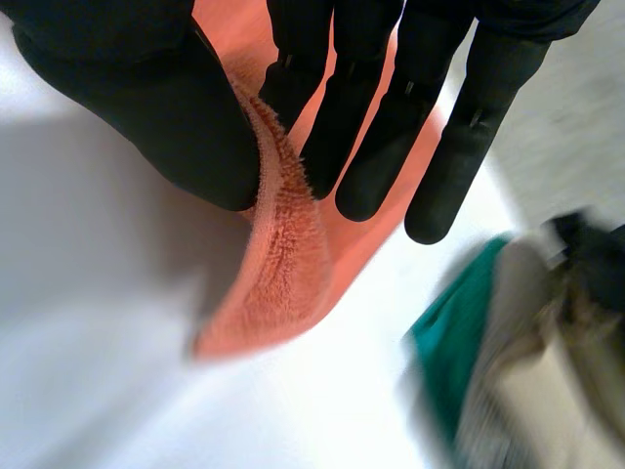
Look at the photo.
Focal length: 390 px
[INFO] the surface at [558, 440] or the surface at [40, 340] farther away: the surface at [558, 440]
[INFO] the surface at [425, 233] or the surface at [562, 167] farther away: the surface at [562, 167]
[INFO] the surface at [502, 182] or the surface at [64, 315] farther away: the surface at [502, 182]
